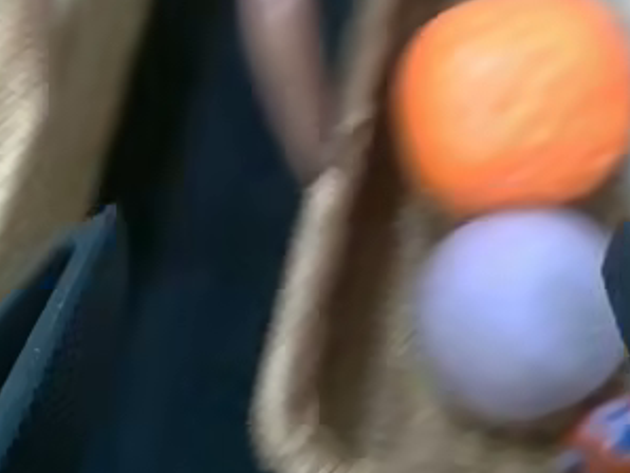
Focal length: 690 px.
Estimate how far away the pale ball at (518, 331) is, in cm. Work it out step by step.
Actual size: about 6.4 cm
Opposite edges: (500, 214), (532, 423)
Apparent size = sqrt((532 - 500)^2 + (423 - 214)^2) = 211 px
Depth = focal length * actual size / apparent size = 690 * 6.4 / 211 = 20.9 cm
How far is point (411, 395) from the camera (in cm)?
24.3
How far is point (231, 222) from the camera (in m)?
0.260
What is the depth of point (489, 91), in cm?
19.6
